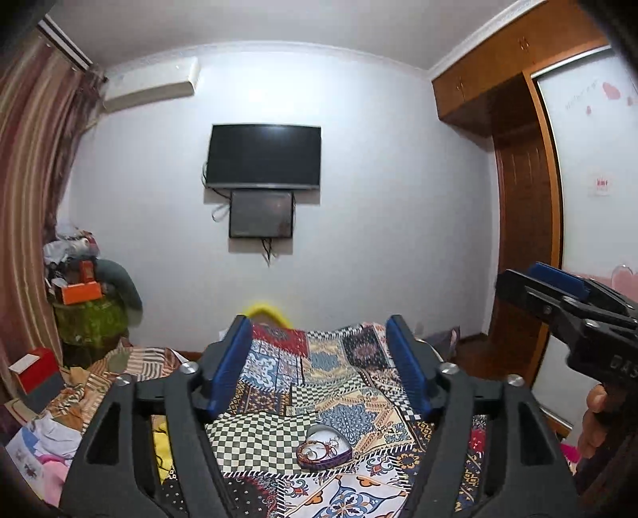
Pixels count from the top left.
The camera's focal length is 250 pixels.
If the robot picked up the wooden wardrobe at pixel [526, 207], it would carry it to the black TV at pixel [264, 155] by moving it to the left in the frame.
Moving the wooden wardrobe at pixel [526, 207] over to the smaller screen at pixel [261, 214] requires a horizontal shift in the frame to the left.
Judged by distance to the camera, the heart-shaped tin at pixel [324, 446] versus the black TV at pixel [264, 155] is closer.
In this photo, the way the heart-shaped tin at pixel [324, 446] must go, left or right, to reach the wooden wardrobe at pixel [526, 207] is right.
